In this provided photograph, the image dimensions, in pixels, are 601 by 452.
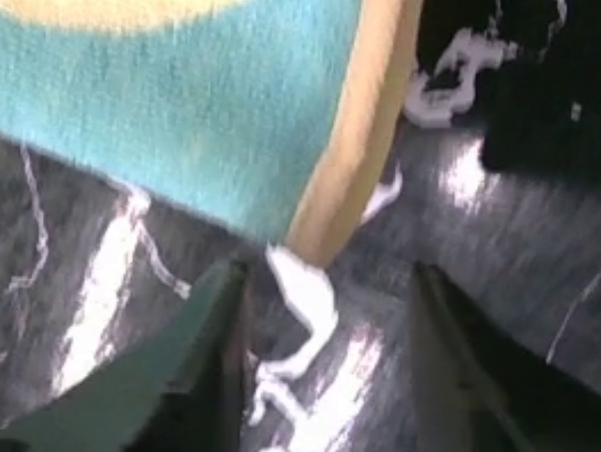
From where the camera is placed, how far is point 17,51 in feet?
0.515

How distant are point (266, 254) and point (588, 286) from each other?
68mm

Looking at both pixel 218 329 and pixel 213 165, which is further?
pixel 213 165

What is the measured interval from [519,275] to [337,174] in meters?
0.056

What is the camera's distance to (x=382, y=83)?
132 mm

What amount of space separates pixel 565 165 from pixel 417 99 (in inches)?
1.17

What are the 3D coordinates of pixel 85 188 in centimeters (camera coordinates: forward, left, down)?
(20.8, 4.9, -0.9)

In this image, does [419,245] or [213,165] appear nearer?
[213,165]

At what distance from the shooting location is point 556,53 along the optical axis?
0.494 feet

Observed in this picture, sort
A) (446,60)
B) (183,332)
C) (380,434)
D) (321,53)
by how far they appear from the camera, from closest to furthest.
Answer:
(183,332)
(321,53)
(446,60)
(380,434)

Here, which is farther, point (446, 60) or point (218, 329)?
point (446, 60)

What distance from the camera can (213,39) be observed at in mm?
143

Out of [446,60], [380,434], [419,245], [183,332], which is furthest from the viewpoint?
[380,434]

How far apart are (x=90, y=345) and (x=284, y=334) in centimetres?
5.7

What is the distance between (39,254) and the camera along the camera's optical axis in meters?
0.225

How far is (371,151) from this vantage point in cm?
13.7

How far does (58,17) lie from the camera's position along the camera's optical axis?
153 mm

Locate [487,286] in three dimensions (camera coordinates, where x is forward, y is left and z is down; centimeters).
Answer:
(17.9, -3.8, 1.2)

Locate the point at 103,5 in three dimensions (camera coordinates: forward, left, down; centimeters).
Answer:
(15.0, 3.3, -3.7)

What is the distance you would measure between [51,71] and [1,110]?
0.014 m

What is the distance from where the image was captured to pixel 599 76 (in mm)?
150

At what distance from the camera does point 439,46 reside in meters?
0.158

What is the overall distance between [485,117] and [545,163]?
1.4cm
